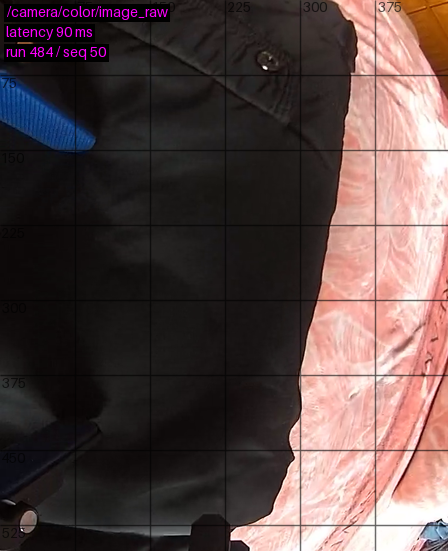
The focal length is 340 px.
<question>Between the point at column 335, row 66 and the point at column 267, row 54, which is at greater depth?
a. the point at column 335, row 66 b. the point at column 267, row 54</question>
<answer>a</answer>
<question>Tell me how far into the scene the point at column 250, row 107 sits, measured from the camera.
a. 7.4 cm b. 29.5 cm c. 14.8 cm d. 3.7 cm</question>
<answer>c</answer>
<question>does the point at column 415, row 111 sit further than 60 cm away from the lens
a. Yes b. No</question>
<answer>b</answer>
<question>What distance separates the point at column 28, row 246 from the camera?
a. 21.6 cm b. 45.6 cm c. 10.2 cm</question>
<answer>c</answer>
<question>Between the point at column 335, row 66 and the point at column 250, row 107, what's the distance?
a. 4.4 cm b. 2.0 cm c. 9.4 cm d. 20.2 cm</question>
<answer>c</answer>
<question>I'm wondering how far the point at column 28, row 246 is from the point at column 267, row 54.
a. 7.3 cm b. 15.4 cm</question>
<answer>b</answer>
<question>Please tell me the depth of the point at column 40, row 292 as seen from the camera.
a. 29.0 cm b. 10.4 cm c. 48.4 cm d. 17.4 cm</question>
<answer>b</answer>
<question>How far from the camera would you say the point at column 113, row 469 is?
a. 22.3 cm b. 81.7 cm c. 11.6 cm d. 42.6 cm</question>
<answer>c</answer>
